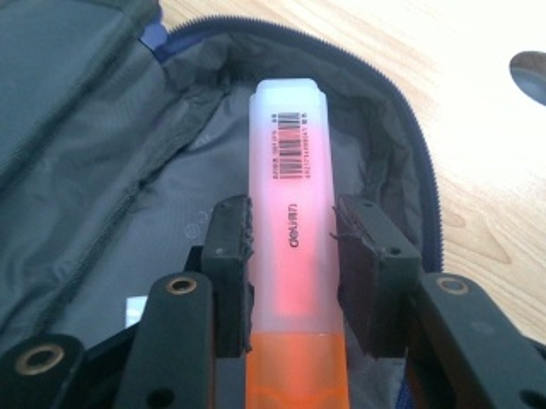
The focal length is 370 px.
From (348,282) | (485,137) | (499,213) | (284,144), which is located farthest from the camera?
(485,137)

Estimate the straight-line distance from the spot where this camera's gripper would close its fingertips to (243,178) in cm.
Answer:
6.0

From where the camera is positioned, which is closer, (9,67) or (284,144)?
(284,144)

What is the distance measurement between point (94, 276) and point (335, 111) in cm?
13.0

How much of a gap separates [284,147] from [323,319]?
0.159ft

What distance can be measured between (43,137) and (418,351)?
143 mm

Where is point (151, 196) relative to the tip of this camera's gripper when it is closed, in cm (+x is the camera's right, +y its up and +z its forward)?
(-5.8, 1.0, 4.7)

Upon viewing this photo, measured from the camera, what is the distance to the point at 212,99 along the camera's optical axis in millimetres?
185

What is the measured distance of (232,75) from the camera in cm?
19.0

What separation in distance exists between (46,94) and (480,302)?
16.0 centimetres

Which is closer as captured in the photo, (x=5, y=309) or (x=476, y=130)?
(x=5, y=309)

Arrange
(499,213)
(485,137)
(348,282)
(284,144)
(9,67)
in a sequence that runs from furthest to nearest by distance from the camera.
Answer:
(485,137) > (499,213) > (9,67) > (284,144) > (348,282)

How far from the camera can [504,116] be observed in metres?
0.22

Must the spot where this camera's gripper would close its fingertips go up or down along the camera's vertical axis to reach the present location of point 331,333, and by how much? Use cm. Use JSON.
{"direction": "down", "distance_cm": 2.4}

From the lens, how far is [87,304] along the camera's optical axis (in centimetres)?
13.7

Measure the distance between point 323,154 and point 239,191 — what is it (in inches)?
2.55

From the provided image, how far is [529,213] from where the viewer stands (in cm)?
18.9

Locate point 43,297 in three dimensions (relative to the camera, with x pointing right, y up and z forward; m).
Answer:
(-0.086, -0.035, 0.135)

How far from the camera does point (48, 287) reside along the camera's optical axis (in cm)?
13.7

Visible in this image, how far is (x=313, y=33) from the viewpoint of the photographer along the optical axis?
227mm

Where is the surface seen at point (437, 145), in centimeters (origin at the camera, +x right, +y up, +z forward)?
(8.8, 3.2, 20.1)

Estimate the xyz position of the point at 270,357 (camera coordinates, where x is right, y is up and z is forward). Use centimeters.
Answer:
(-0.1, -3.5, 8.6)

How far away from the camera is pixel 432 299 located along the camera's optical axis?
0.07 meters

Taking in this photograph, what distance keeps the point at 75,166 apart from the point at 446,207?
170 millimetres

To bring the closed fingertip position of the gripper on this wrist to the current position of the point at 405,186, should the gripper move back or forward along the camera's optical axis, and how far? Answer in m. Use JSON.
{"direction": "forward", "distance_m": 0.036}

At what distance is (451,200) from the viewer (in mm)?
186

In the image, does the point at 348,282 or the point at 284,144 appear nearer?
the point at 348,282
